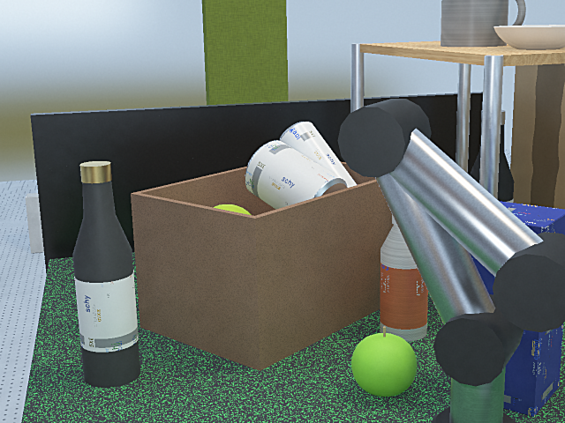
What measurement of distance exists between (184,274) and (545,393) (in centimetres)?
40.4

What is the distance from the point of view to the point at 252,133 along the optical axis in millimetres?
1346

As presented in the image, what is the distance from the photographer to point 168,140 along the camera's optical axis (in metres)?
1.316

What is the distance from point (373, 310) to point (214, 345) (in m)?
0.227

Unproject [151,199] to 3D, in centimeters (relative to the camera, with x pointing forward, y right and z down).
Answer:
(92.0, -15.1, -1.4)

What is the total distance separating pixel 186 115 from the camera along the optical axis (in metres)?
1.313

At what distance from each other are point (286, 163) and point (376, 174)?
12.61 inches

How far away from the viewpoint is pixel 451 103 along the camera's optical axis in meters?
1.415

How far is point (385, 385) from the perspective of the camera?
30.24 inches

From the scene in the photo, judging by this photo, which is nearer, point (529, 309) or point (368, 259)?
point (529, 309)

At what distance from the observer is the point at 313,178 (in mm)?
920

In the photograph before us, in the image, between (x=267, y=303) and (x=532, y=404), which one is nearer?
(x=532, y=404)

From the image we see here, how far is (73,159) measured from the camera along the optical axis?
1288 millimetres

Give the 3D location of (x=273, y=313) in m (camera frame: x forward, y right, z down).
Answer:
(0.861, -0.010, 0.110)

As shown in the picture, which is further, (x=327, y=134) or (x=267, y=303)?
(x=327, y=134)

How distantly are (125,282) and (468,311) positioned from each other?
357mm

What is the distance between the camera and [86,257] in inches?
31.32

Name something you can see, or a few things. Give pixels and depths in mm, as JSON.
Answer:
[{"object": "bottle", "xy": [402, 290], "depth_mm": 910}, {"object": "can", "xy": [288, 176], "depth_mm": 931}]
